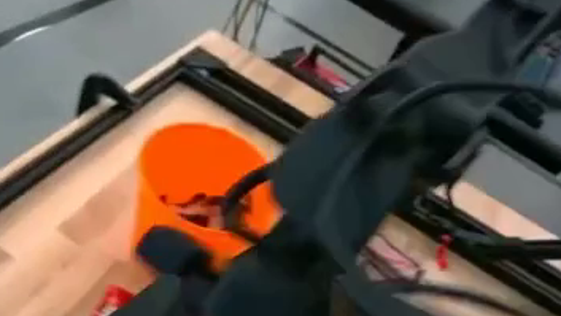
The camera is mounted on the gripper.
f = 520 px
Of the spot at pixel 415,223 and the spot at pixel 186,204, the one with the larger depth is the spot at pixel 415,223.
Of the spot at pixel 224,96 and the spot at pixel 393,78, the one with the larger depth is the spot at pixel 224,96.
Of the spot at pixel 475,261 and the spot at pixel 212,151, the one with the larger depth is the spot at pixel 475,261.
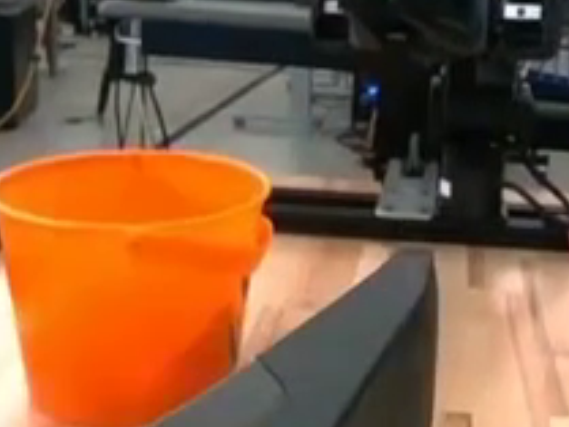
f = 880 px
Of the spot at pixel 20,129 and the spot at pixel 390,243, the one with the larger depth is the spot at pixel 20,129.
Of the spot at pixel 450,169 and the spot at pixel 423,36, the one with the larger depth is the spot at pixel 450,169.
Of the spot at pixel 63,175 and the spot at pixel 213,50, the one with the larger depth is the spot at pixel 213,50.
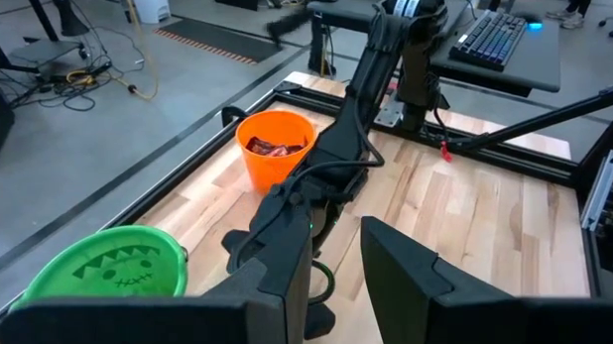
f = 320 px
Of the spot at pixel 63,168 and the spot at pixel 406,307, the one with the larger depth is the spot at pixel 63,168.
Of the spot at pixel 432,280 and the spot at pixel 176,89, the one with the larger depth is the spot at pixel 176,89.
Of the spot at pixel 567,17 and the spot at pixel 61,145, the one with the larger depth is the spot at pixel 567,17.
